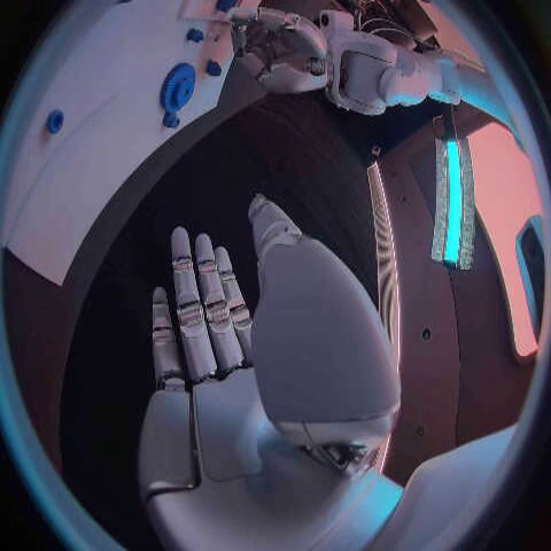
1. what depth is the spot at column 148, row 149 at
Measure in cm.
I'd estimate 16.4cm.
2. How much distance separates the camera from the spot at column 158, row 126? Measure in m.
The depth is 0.154m.
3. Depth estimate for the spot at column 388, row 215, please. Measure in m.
Depth: 1.445m.
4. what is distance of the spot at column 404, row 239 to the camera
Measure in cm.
Somewhere near 118.7cm.
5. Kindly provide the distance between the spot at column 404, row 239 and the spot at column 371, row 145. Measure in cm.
Roughly 163.1cm.
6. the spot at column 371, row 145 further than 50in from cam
yes
